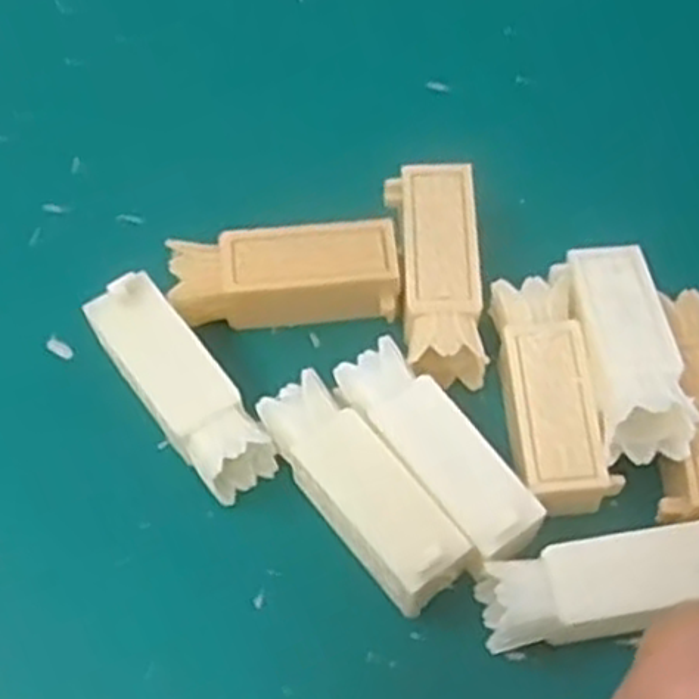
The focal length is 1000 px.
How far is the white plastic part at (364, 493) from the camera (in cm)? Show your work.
Endpoints: (282, 388), (445, 588)
True span ≈ 6.4 cm
Apparent span = √((445 − 282)² + (588 − 388)²) = 258 px
Depth = focal length × true span / apparent span = 1000 × 6.4 / 258 = 24.8 cm
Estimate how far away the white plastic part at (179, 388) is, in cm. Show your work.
Endpoints: (110, 282), (252, 487)
True span ≈ 6.5 cm
Apparent span = √((252 − 110)² + (487 − 282)²) = 249 px
Depth = focal length × true span / apparent span = 1000 × 6.5 / 249 = 26.1 cm
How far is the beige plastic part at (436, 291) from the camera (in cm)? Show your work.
Endpoints: (427, 164), (446, 385)
True span ≈ 6.1 cm
Apparent span = √((446 − 427)² + (385 − 164)²) = 222 px
Depth = focal length × true span / apparent span = 1000 × 6.1 / 222 = 27.5 cm
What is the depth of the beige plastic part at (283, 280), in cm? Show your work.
Endpoints: (169, 291), (401, 271)
True span ≈ 6.4 cm
Apparent span = √((401 − 169)² + (291 − 271)²) = 233 px
Depth = focal length × true span / apparent span = 1000 × 6.4 / 233 = 27.5 cm
